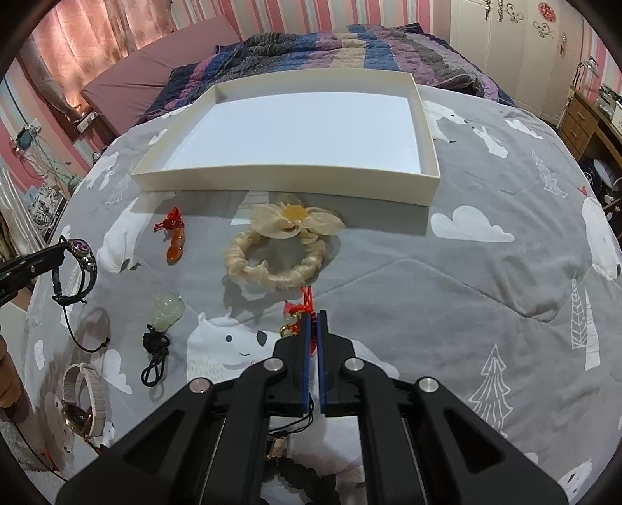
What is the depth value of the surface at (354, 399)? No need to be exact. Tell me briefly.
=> From the lens, the surface at (354, 399) is about 0.07 m away.
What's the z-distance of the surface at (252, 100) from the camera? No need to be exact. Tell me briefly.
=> The surface at (252, 100) appears at a camera distance of 0.31 m.
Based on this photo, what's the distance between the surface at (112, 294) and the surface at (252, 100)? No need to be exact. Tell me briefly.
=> Measured in 3D, the distance from the surface at (112, 294) to the surface at (252, 100) is 0.34 m.
